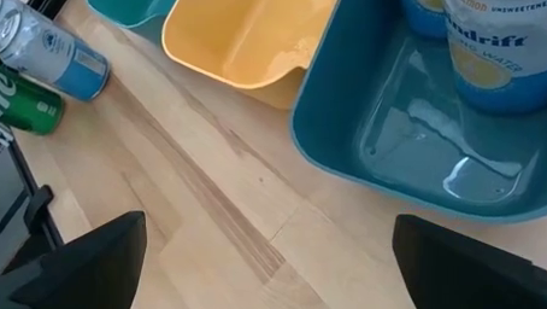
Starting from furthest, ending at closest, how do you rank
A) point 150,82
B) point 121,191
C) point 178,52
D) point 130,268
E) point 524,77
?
point 150,82 → point 121,191 → point 178,52 → point 524,77 → point 130,268

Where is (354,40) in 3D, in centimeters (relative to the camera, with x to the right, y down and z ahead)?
(5.5, -7.8, 27.4)

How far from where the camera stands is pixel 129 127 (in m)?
0.435

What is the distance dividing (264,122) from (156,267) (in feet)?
0.559

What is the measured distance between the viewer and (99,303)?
0.247 feet

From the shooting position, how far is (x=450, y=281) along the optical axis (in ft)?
0.284

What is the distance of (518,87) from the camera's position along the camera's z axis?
22.4 centimetres

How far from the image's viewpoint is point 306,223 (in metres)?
0.307

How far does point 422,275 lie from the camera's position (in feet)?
0.316

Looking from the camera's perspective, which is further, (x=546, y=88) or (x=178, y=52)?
(x=178, y=52)

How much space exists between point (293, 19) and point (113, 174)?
0.254 meters

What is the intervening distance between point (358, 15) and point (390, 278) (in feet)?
0.584

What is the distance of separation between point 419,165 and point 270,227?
0.122 meters

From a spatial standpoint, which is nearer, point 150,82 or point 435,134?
point 435,134

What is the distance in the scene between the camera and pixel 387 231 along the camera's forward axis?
0.279 metres

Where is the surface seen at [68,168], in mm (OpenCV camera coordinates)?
(-260, 17, 468)

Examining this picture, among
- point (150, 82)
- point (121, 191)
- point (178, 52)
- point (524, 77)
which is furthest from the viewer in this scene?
point (150, 82)

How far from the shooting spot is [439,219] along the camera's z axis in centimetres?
26.8

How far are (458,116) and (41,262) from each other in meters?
0.272

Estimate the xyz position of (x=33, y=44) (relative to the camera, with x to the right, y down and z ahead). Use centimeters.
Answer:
(-25.7, -11.8, 39.2)

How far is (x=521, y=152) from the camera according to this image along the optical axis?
0.255m

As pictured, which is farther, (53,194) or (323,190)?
(53,194)

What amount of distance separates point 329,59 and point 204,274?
8.13 inches
